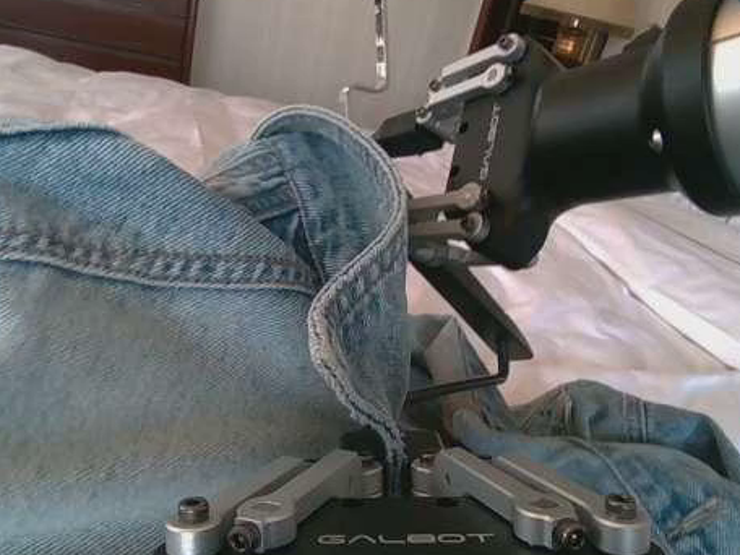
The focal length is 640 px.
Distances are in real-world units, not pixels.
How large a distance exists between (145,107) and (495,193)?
43.42 inches

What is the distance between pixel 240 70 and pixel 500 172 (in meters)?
3.443

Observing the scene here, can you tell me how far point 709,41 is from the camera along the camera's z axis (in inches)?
7.00

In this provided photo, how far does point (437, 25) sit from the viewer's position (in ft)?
12.009

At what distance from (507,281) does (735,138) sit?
2.161ft

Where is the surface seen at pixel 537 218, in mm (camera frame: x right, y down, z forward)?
(62, -22, 240)

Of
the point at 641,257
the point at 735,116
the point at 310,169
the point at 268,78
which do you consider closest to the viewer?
the point at 735,116

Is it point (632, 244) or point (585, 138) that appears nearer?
point (585, 138)

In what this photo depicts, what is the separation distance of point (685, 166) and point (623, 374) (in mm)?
525

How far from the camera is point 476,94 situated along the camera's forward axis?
268 millimetres

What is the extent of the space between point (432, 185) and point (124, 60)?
206.7 cm

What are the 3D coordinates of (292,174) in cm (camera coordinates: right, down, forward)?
(-2.8, -3.8, 23.4)

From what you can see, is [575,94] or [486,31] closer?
[575,94]

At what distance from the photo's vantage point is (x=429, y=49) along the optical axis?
3704mm

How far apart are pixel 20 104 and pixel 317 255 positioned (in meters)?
1.003

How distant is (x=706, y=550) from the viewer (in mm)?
292

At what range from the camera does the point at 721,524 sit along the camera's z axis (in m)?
0.292

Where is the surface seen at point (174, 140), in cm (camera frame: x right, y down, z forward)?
(-31.4, -21.9, 102.0)

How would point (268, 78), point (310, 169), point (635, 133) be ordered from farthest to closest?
point (268, 78) > point (310, 169) > point (635, 133)

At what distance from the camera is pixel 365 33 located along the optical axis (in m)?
3.481

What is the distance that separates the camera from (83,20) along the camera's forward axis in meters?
2.670

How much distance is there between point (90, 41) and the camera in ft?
8.882

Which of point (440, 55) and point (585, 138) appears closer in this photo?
point (585, 138)
